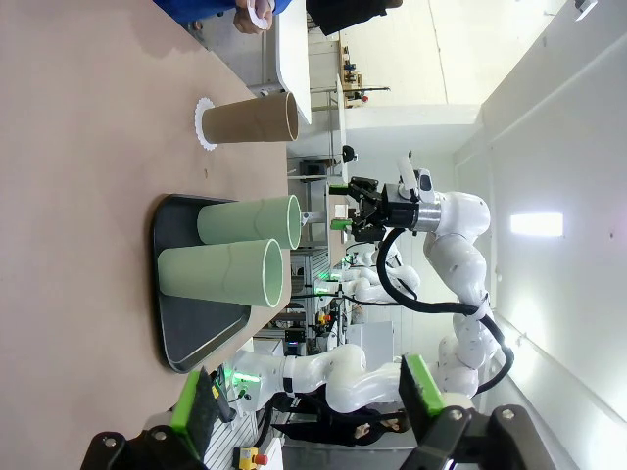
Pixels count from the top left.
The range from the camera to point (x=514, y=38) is 350.7 centimetres.
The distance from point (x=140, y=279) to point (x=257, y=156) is 53.2 centimetres.
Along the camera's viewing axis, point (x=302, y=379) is 97.1 centimetres out.
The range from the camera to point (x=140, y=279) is 41.3 centimetres.
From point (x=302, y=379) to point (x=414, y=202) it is 61.5 centimetres.
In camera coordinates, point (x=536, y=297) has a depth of 284.5 centimetres.
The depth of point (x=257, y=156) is 87.0 centimetres.
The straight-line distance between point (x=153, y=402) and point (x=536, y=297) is 337.9 centimetres.
